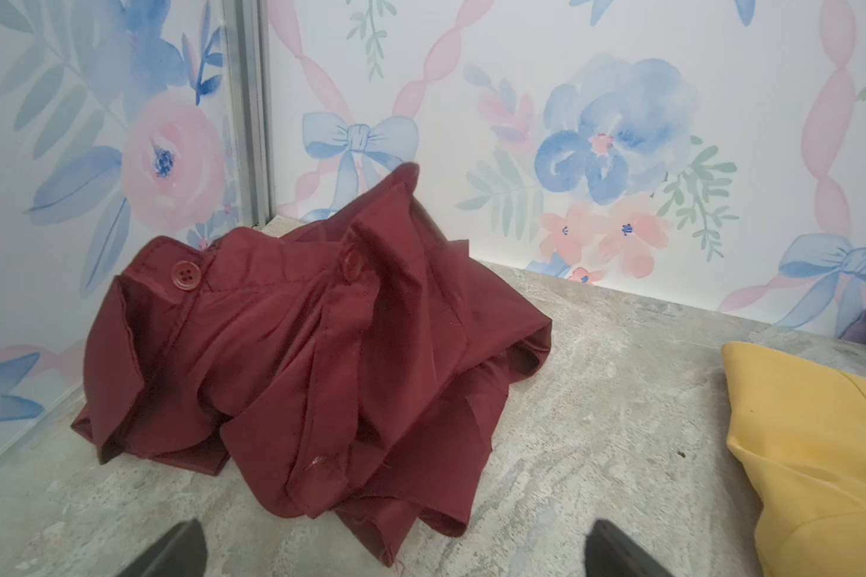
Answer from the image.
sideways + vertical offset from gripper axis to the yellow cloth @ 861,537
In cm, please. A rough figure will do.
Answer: 23 right / 9 down
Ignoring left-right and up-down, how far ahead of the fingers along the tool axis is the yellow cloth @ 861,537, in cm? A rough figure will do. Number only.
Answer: 6
